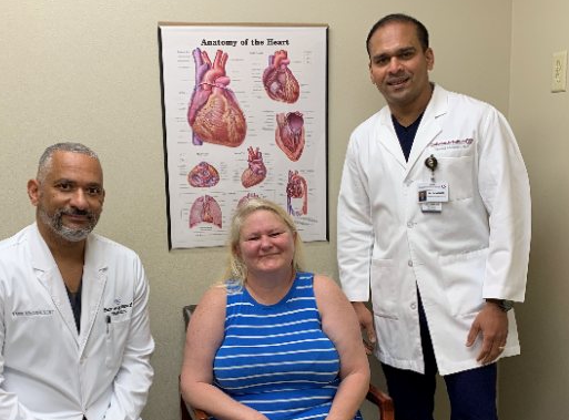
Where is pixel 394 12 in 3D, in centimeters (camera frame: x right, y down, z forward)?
(45, -82, 241)

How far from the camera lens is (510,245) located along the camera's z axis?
187 centimetres

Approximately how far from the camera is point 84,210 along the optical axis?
5.60 ft

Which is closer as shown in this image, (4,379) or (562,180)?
(4,379)

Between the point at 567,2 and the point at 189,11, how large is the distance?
4.64 ft

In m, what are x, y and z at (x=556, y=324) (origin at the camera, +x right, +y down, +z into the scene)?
(1.06, 0.45, 2.28)

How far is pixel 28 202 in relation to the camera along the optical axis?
2177 millimetres

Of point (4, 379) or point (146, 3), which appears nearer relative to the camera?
point (4, 379)

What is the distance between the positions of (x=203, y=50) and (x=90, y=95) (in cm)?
47

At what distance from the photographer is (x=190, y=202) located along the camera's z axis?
233 centimetres

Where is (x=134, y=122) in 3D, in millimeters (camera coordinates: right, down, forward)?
(-581, -340, 2240)

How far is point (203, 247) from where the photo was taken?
2.37 metres

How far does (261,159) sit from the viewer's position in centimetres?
237

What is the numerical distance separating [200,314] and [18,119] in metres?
1.02

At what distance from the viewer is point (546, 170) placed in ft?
7.62

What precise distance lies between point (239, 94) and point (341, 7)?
549 millimetres

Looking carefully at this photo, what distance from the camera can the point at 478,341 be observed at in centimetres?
193

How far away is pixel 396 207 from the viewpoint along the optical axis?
203 centimetres

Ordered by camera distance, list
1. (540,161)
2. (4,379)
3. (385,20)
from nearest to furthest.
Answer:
1. (4,379)
2. (385,20)
3. (540,161)

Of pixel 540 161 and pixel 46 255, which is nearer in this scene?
pixel 46 255

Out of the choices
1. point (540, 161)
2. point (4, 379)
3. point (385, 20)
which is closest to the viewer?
point (4, 379)

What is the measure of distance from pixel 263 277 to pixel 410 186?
0.60m

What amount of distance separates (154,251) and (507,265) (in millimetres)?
1313
